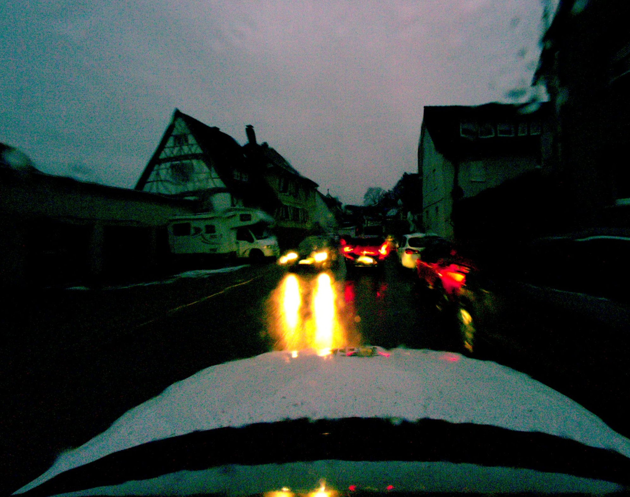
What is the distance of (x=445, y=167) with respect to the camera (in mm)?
18782

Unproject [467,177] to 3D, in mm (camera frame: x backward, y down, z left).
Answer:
(-18553, -4514, -9838)

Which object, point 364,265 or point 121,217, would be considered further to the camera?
point 121,217

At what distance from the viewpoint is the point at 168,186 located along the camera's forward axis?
79.9 feet

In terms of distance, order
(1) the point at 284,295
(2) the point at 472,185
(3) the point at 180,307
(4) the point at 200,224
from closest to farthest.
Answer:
(3) the point at 180,307 → (1) the point at 284,295 → (4) the point at 200,224 → (2) the point at 472,185

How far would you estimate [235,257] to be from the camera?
1689cm

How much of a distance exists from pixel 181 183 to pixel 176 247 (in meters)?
8.45

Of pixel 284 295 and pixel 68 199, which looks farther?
pixel 68 199

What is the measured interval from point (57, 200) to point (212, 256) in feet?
21.5

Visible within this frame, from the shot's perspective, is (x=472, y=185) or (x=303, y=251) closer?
(x=303, y=251)

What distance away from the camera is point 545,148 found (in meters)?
9.33

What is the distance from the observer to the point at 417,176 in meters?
26.8

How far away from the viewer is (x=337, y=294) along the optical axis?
7719 mm

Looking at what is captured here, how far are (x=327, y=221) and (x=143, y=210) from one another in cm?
4119

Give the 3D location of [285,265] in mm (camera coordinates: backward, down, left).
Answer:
(-14999, 804, 1359)

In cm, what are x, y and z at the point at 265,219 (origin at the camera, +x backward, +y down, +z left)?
(-1713, -158, 267)

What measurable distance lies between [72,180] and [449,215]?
19.1 metres

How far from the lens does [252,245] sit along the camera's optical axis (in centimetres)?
1672

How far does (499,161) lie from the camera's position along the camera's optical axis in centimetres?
1817

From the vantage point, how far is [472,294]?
341 centimetres

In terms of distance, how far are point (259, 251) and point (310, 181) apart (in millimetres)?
21681

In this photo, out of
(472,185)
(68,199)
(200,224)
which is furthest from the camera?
(472,185)

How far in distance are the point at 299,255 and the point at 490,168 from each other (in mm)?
13859
